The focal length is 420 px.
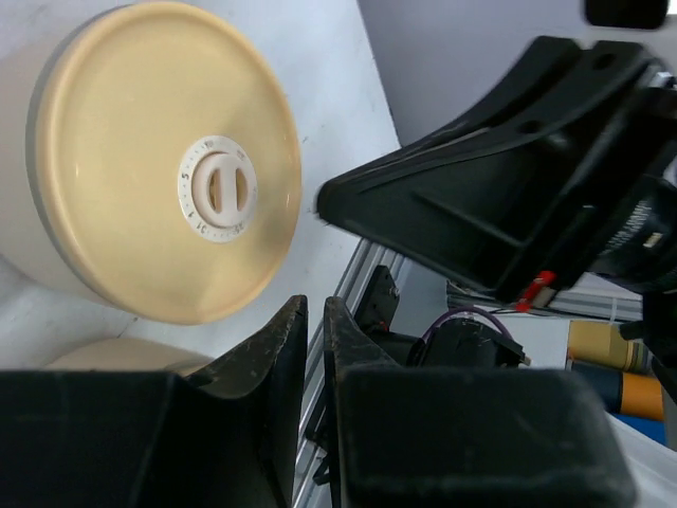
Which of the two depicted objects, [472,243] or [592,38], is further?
[592,38]

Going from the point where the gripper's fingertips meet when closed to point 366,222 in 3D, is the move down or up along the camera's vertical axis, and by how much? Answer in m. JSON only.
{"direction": "up", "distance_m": 0.030}

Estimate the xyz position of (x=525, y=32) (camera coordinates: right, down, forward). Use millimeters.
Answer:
(189, -219, 399)

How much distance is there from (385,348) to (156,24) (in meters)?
0.33

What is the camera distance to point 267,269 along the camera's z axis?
0.19m

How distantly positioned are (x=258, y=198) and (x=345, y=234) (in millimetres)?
214

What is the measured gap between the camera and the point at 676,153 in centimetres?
14.3

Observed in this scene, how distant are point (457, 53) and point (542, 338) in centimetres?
45.3

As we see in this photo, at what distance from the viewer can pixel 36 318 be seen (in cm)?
17.5

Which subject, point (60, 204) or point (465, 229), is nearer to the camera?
point (60, 204)

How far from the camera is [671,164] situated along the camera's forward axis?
5.71 inches

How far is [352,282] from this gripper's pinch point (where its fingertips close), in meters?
0.27

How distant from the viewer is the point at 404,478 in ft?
0.09

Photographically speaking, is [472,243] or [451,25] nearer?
[472,243]

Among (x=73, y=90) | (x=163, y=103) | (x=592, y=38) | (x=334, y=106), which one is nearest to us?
(x=73, y=90)

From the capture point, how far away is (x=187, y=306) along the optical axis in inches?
6.05

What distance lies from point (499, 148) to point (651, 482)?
13.16 inches

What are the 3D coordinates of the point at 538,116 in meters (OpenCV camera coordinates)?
(0.075, -0.051, 0.148)

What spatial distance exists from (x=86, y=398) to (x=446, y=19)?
477mm

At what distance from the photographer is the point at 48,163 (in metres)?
0.11

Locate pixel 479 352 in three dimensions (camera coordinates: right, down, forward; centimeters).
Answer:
(12.8, 8.1, 35.4)

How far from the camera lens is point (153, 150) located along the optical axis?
0.14 m

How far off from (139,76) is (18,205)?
2.33 inches

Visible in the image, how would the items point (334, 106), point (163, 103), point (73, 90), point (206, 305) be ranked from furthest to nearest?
point (334, 106) → point (206, 305) → point (163, 103) → point (73, 90)

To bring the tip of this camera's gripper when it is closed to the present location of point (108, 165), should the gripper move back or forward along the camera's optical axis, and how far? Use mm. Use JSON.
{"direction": "back", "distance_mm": 24}

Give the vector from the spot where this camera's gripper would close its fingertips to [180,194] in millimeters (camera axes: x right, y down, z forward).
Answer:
(-50, -40, 2)

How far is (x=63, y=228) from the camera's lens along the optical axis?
0.12m
